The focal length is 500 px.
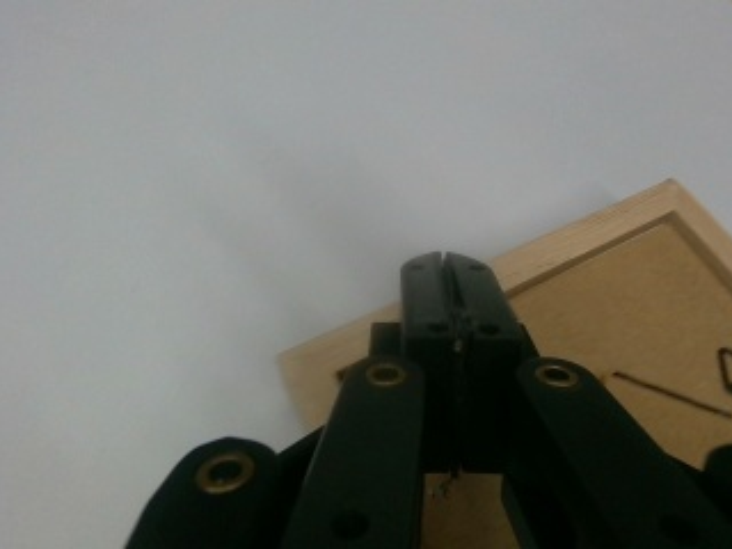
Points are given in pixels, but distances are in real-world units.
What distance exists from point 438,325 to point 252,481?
1.47 inches

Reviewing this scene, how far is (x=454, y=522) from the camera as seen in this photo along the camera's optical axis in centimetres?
9.6

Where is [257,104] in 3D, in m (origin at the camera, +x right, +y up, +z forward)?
(-0.038, 0.060, 0.177)

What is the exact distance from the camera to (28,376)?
0.410ft

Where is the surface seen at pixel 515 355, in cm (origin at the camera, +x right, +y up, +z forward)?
(2.3, -1.2, 7.5)

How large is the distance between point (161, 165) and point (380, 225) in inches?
2.83

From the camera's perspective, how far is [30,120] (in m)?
0.164

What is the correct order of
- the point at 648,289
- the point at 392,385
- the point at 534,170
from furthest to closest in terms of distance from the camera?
the point at 534,170
the point at 648,289
the point at 392,385

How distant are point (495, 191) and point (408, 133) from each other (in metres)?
0.037

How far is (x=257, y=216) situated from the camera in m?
0.154

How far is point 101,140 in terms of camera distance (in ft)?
0.534

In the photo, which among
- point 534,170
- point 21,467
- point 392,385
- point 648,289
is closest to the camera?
point 392,385

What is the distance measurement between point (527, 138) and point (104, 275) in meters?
0.146

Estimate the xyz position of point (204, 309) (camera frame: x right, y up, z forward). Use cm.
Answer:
(-4.4, -1.0, 13.7)

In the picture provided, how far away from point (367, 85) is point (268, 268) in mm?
85

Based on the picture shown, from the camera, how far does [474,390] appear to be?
0.076 m

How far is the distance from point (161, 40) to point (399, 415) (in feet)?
0.599

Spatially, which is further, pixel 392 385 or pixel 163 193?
pixel 163 193

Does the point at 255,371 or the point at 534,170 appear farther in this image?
the point at 534,170

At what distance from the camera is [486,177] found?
169mm

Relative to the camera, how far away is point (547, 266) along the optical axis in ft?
0.453

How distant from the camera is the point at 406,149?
0.172 metres

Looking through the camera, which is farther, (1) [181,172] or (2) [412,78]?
(2) [412,78]
